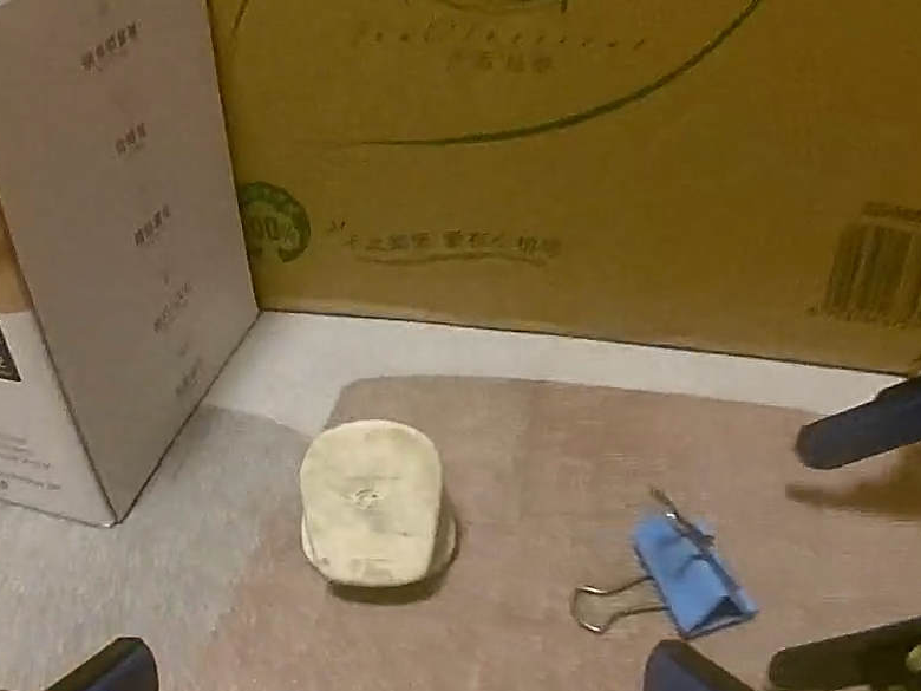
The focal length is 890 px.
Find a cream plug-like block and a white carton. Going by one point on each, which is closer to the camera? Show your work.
Cream plug-like block: pixel (373, 503), depth ≈ 26.0 cm
White carton: pixel (1, 208), depth ≈ 21.3 cm
Compare the depths: 21.3 < 26.0
Closer: white carton
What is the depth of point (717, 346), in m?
0.345
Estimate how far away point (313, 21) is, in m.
0.290
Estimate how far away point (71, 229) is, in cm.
24.4
